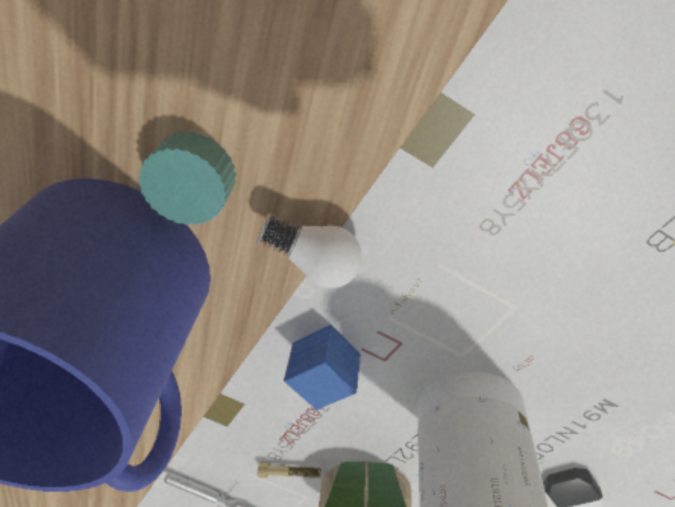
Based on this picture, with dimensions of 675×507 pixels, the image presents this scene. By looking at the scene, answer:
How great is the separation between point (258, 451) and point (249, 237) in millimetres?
158

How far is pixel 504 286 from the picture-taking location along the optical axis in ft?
0.745

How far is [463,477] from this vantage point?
221 millimetres

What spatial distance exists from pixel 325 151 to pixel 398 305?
0.273 feet

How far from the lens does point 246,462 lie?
331mm

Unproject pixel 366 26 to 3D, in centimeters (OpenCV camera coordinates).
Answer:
(1.0, -7.6, 16.8)

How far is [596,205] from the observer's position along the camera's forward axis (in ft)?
0.651

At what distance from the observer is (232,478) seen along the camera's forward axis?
0.344 metres

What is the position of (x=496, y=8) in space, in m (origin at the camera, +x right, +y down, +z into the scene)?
(0.051, -0.079, 0.160)

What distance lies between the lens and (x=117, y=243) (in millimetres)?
194

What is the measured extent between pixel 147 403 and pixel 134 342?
23mm

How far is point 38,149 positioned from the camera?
21.2 cm

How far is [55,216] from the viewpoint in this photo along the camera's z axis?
7.66 inches

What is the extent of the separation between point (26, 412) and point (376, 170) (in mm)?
173
